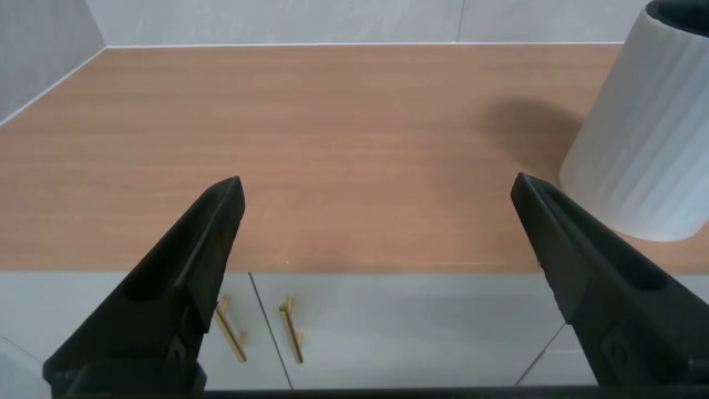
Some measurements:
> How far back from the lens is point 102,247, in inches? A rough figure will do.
about 15 in
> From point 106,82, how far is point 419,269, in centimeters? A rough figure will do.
about 69 cm
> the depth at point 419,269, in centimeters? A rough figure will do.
about 37 cm
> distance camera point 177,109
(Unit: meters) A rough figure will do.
about 0.60 m
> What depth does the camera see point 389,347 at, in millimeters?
about 537 mm
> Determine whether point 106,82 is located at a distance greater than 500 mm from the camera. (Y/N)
Y
